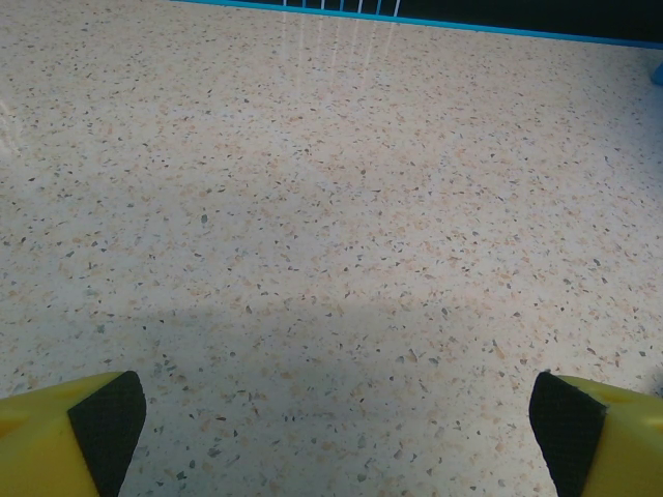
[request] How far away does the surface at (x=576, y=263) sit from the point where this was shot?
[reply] About 21.6 centimetres.
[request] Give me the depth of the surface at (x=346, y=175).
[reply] About 23.7 centimetres.
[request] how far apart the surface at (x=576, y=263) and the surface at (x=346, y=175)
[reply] About 13.5 centimetres.
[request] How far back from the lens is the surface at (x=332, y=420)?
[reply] About 15.3 centimetres.
